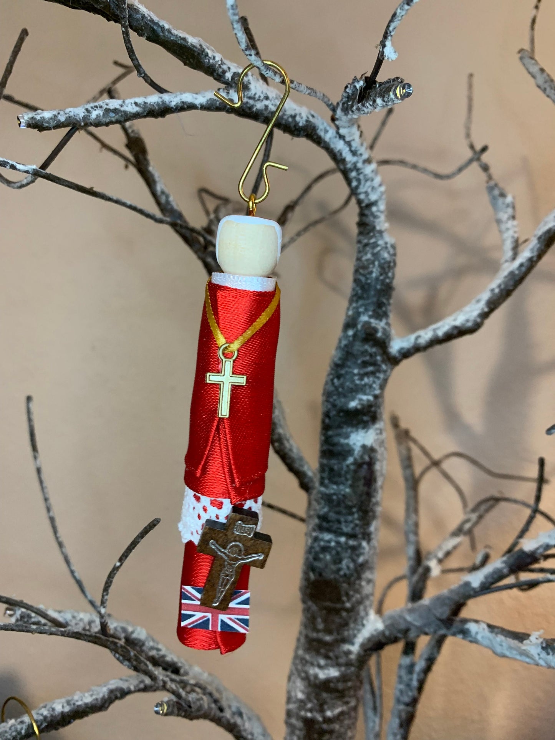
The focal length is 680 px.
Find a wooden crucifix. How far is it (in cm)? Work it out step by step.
Position in the image: (231, 553)
Endpoints: (211, 607), (248, 510)
Size in pixels = √((248 − 211)² + (607 − 510)²) = 104 px
Actual size ≈ 2.9 cm
Distance = focal length × actual size ÷ size in pixels = 680 × 2.9 ÷ 104 = 19.0 cm
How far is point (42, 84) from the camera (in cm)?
26.3
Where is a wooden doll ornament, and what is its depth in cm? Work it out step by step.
Position in the image: (230, 420)
Endpoints: (212, 647), (265, 60)
Size in pixels = √((265 − 212)² + (647 − 60)²) = 589 px
Actual size ≈ 16.3 cm
Distance = focal length × actual size ÷ size in pixels = 680 × 16.3 ÷ 589 = 18.8 cm
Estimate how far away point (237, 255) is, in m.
0.180
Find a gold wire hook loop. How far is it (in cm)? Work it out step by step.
Position in the image: (264, 136)
Endpoints: (252, 214), (262, 59)
Size in pixels = √((262 − 252)² + (214 − 59)²) = 155 px
Actual size ≈ 4.2 cm
Distance = focal length × actual size ÷ size in pixels = 680 × 4.2 ÷ 155 = 18.4 cm
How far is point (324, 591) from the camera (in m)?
0.236
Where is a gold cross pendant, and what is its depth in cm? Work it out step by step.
Position in the image: (226, 380)
Endpoints: (224, 418), (226, 344)
Size in pixels = √((226 − 224)² + (418 − 344)²) = 74 px
Actual size ≈ 2.0 cm
Distance = focal length × actual size ÷ size in pixels = 680 × 2.0 ÷ 74 = 18.4 cm
